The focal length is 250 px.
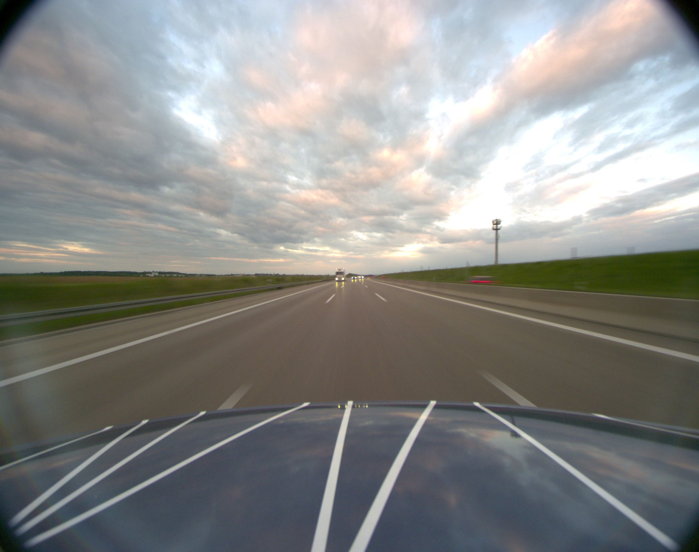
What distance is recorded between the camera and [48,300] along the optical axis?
981cm

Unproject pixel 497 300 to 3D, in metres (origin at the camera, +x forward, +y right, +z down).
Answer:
(11.47, 6.86, 1.03)

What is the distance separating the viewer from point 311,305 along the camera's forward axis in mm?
14022

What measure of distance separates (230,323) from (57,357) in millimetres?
4241

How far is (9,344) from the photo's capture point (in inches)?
258

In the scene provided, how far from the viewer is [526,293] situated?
9.68 m

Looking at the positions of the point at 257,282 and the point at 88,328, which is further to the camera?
the point at 257,282

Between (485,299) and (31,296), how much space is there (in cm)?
1901

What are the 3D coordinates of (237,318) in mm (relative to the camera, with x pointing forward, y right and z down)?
(10404, -4800, 1673)

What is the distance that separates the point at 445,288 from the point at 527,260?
41147 mm

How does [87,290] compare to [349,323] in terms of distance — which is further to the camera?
[87,290]

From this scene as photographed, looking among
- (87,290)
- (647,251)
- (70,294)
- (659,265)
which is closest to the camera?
(70,294)

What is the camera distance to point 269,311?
40.1 feet

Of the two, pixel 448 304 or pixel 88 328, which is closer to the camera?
pixel 88 328

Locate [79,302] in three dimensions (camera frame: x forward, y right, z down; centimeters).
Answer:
(1072, -1184, 105)

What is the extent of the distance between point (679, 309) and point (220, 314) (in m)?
14.7

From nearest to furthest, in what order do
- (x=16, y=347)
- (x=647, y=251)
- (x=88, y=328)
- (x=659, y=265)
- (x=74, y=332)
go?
(x=16, y=347), (x=74, y=332), (x=88, y=328), (x=659, y=265), (x=647, y=251)

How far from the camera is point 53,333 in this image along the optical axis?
7653 mm

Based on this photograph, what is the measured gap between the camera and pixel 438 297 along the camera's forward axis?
16235 millimetres

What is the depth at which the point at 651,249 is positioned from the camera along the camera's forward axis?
92.0 feet

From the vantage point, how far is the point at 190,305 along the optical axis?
14.0 metres

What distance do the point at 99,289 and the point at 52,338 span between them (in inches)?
249

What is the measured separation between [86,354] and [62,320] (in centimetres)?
311
